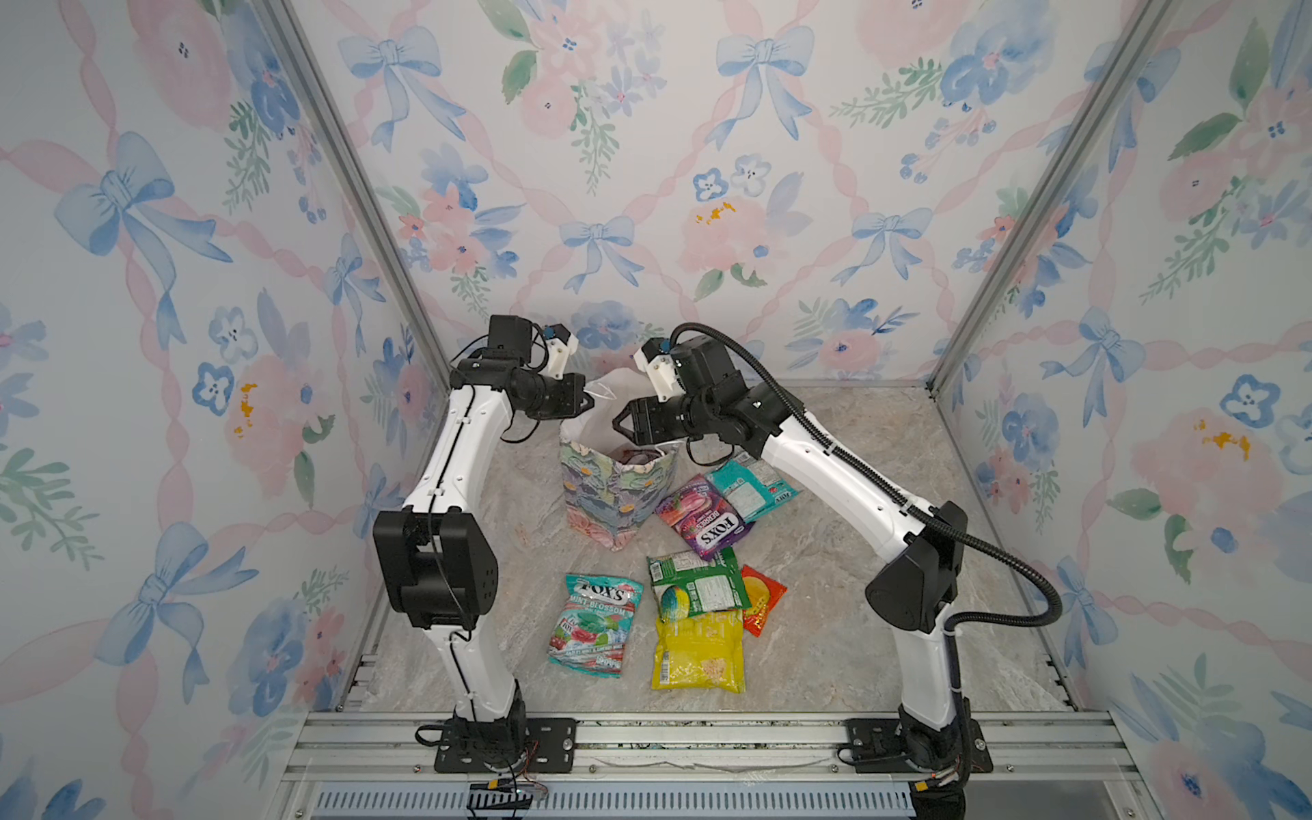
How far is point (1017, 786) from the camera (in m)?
0.739
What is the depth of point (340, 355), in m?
0.863
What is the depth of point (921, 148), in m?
0.864
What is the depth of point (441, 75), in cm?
78.5
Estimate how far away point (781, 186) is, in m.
0.920
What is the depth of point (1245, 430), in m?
0.594
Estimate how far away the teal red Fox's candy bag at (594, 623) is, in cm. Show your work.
Edge pixels: (559, 615), (628, 631)
Actual span ≈ 11.6 cm
Apparent span = √((628 - 559)² + (631 - 615)²) = 71 px
Focal length ≈ 510 px
Depth = focal length × actual span / apparent span = 510 × 11.6 / 71 = 83.3 cm
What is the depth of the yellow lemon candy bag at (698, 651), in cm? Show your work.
Edge pixels: (652, 651), (744, 651)
Actual span ≈ 14.9 cm
Apparent span = 744 - 652 = 92 px
Depth = focal length × actual span / apparent span = 510 × 14.9 / 92 = 82.6 cm
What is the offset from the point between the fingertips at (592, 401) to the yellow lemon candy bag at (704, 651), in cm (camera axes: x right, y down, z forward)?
18.9, 40.7, -5.7
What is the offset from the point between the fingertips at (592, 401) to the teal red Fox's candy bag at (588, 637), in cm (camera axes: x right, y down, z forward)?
0.2, 38.6, -5.2
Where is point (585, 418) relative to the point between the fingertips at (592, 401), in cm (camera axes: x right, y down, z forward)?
-0.8, 3.0, -1.4
